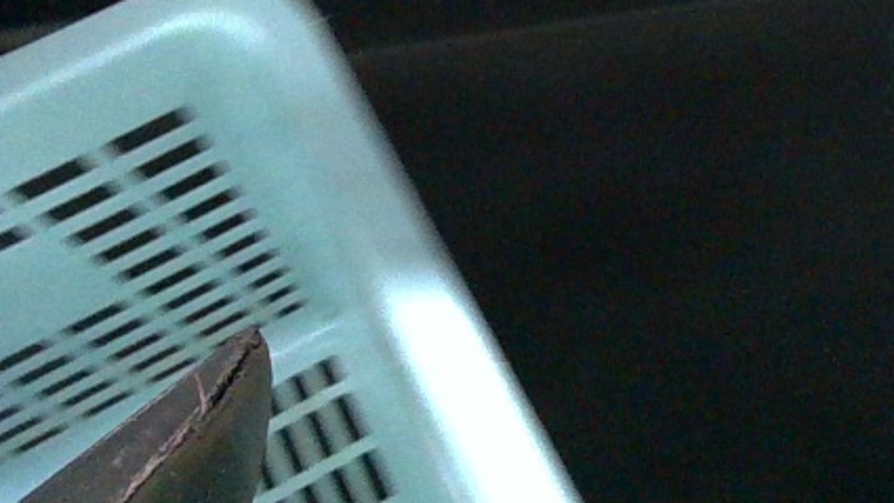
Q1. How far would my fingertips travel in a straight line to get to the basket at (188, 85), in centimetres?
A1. approx. 19 centimetres

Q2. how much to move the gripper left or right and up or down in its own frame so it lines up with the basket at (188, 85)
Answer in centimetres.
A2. left: 11 centimetres and down: 3 centimetres

